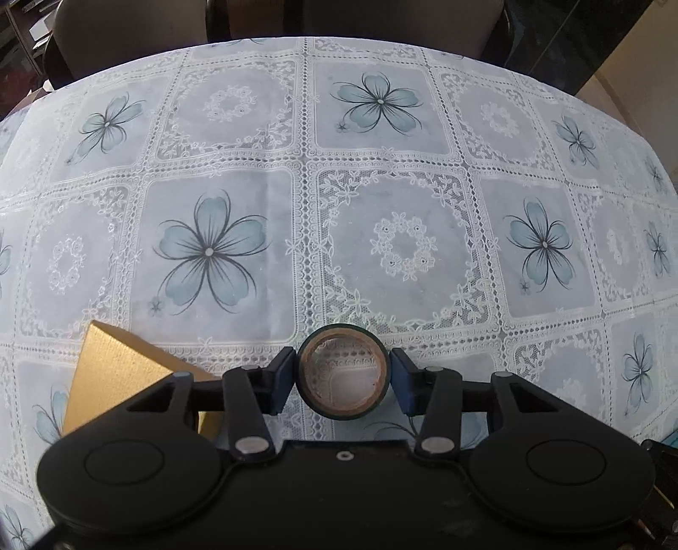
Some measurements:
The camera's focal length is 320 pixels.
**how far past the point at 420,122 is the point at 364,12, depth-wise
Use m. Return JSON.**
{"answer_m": 0.332}

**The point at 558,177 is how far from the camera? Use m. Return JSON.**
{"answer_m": 0.247}

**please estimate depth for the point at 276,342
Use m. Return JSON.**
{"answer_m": 0.172}

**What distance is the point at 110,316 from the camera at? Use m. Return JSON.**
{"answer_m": 0.159}

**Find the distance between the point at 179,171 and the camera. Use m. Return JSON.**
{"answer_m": 0.193}

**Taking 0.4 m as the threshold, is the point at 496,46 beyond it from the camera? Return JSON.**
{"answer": true}

